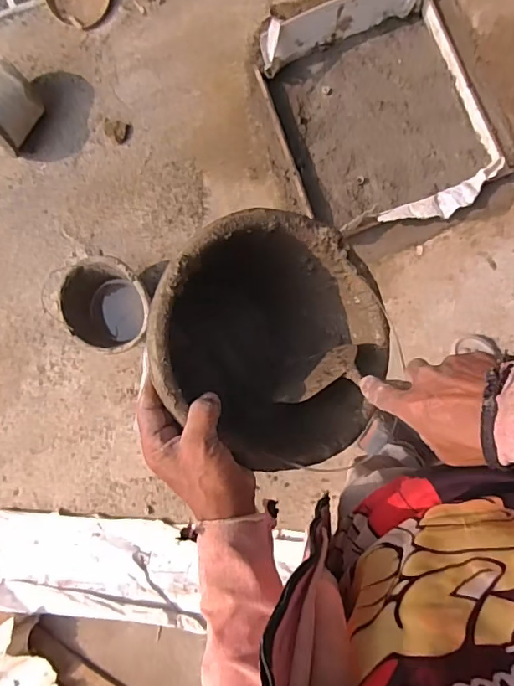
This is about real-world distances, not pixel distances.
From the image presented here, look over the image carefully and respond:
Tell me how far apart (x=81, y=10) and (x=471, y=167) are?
1161 millimetres

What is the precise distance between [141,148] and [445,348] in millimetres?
989

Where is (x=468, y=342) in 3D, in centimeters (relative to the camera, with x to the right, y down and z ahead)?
(52.9, 0.0, 121.8)

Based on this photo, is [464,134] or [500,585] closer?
[500,585]

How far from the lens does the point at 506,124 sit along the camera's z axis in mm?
1262

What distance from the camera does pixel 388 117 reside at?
1370mm

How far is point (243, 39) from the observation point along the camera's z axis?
4.642 feet

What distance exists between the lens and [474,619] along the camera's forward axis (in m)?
0.250

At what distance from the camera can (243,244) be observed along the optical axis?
60.3 cm

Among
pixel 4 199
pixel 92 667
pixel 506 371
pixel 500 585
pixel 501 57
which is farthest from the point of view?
pixel 4 199

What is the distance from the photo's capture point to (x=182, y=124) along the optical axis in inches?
56.65

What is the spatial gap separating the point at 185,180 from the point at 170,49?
1.213 ft

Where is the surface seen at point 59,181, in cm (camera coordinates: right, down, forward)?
(-55.9, -45.5, 149.8)

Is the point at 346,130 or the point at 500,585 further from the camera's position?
the point at 346,130

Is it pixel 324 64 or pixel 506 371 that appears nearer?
pixel 506 371

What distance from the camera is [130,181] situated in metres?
1.456

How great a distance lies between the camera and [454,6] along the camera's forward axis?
4.298 ft

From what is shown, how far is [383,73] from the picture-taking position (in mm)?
1377

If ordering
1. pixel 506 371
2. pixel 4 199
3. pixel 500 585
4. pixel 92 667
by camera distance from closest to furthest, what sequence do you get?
pixel 500 585, pixel 506 371, pixel 92 667, pixel 4 199

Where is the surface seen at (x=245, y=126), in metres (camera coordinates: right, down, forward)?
(-0.026, -0.583, 1.399)

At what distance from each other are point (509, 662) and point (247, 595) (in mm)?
194

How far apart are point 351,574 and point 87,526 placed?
1187 millimetres

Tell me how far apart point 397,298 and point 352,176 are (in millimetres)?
361
